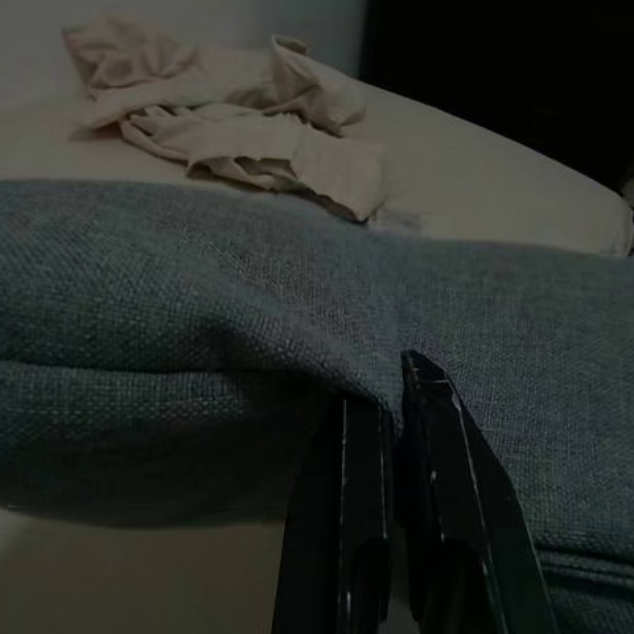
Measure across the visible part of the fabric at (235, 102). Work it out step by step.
Real span ≈ 52.2 cm
Endpoints: (71, 53), (380, 146)
Span in the image = √((380 − 71)² + (146 − 53)²) = 323 px
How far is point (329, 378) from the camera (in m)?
0.083
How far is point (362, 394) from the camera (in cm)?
8.4
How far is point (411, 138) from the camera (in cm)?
95.3
